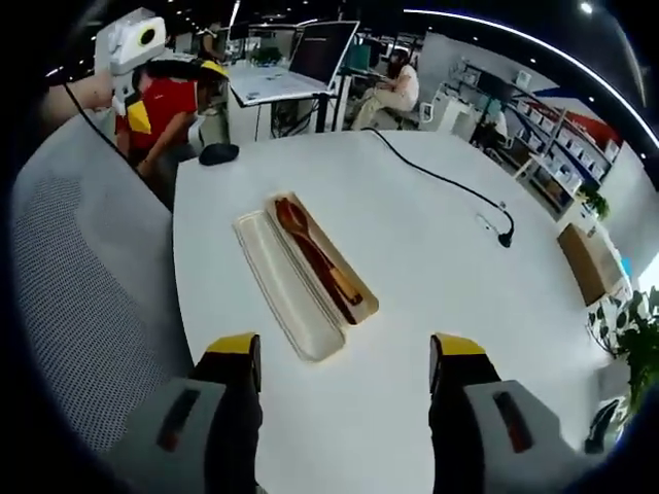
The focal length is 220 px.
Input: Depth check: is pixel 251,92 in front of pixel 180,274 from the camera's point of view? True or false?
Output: false
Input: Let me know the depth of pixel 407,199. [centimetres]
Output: 43.1
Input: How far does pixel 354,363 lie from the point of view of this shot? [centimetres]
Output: 21.5
